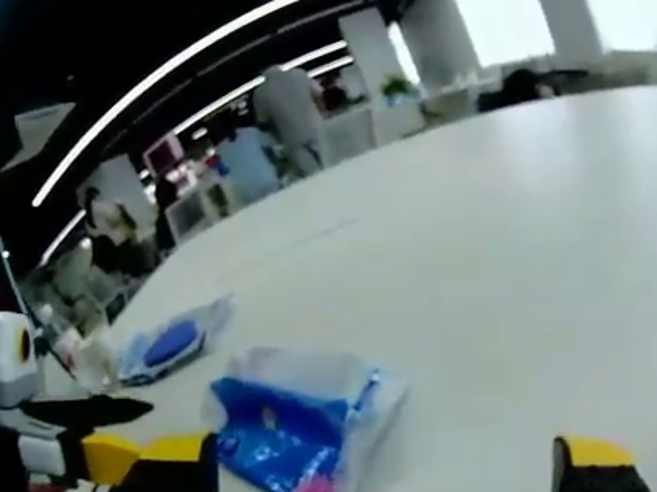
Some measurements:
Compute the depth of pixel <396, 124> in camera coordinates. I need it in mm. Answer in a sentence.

The camera sees pixel <396, 124> at a depth of 4613 mm.

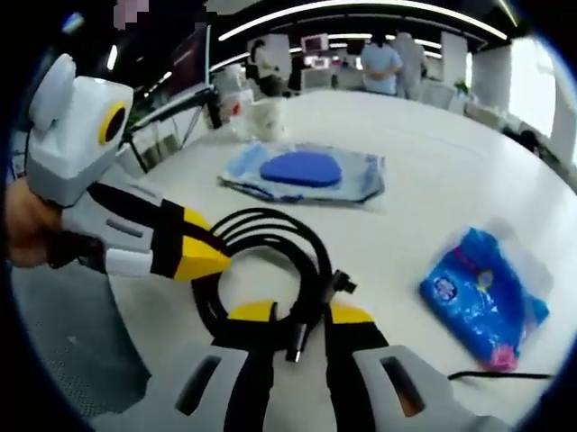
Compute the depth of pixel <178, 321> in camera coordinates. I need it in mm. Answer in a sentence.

The camera sees pixel <178, 321> at a depth of 121 mm.

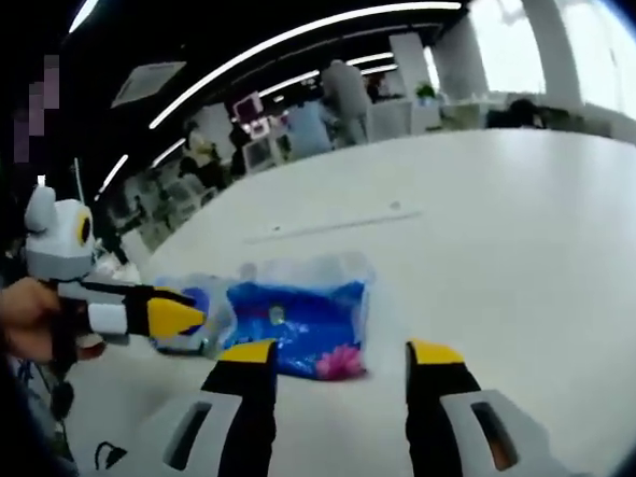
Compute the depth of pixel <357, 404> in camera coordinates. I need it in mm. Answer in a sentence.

The camera sees pixel <357, 404> at a depth of 120 mm.

